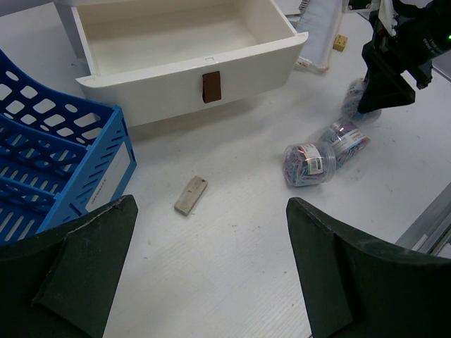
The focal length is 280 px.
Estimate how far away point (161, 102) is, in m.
0.313
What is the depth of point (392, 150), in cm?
45.8
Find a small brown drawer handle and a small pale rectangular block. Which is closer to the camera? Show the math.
Small brown drawer handle: at (212, 94), depth ≈ 32.3 cm
Small pale rectangular block: at (196, 186), depth ≈ 37.7 cm
Depths: 32.3 < 37.7
Closer: small brown drawer handle
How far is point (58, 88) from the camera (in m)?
0.435
